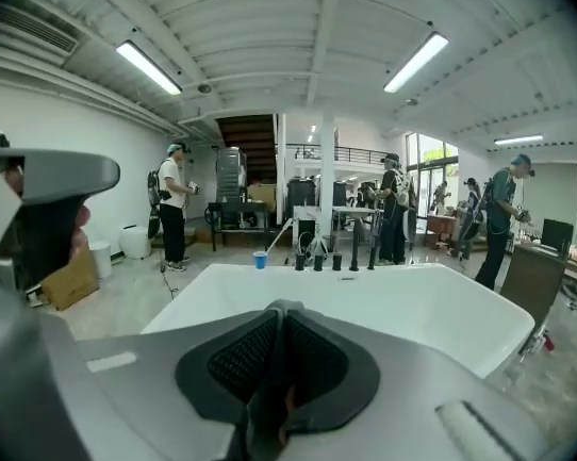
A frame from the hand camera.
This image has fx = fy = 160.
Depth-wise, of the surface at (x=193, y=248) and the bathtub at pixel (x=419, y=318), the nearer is the bathtub at pixel (x=419, y=318).
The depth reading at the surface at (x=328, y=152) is 2.77 m.
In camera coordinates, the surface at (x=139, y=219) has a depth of 2.46 m.
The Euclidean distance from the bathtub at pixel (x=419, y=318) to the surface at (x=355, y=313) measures 0.50 m.
